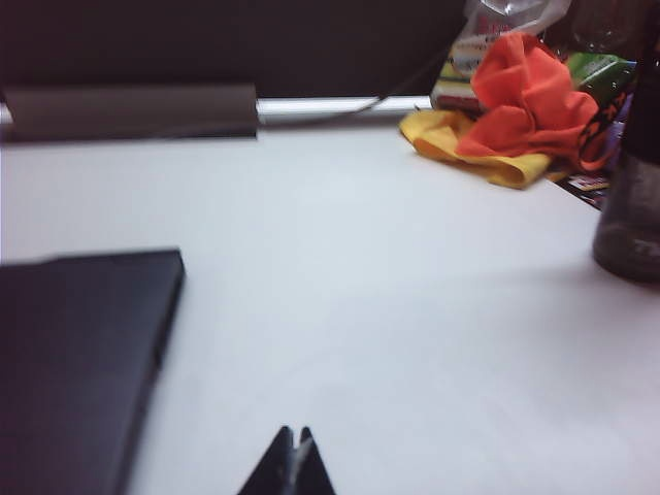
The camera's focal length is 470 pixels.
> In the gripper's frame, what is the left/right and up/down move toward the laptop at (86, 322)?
left 15.8 centimeters, down 12.2 centimeters
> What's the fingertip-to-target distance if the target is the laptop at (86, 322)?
26.3 centimeters
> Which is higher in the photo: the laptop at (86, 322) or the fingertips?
the laptop at (86, 322)
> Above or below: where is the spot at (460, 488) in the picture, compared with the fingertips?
below
